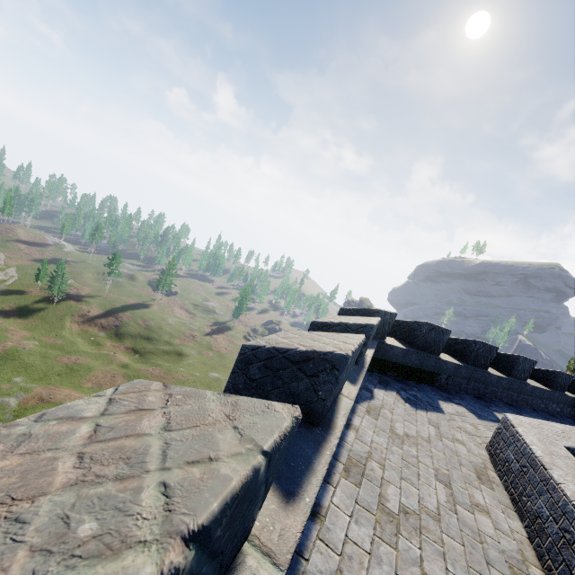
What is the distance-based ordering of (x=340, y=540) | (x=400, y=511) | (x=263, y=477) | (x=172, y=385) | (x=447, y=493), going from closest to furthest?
(x=263, y=477), (x=172, y=385), (x=340, y=540), (x=400, y=511), (x=447, y=493)

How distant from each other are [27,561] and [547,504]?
6.48m

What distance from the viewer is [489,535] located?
4.16 m

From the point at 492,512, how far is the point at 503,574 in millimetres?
1245

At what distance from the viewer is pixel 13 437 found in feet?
4.21

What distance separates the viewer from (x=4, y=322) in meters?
50.1

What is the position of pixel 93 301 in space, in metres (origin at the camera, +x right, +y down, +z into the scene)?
(-46.26, 3.33, 68.69)

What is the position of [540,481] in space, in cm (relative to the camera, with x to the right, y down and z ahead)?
(419, 321, 476)

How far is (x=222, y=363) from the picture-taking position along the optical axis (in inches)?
2542

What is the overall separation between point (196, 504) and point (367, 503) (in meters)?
3.94

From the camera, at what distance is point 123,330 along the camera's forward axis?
212 feet

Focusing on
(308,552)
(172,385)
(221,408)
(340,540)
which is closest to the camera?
(221,408)

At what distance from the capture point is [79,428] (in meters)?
1.38

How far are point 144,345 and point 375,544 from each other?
6858 centimetres

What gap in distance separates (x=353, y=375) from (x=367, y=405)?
200 centimetres

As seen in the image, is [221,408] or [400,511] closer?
[221,408]

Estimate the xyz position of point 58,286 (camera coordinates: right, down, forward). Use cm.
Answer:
(-4717, -28, 5931)

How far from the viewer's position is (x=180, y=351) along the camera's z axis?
63062 millimetres

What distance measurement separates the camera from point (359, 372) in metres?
5.48

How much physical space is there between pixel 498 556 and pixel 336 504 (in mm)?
2358

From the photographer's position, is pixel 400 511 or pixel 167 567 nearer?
pixel 167 567

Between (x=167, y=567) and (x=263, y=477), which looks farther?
(x=263, y=477)

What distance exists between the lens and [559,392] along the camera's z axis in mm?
13891
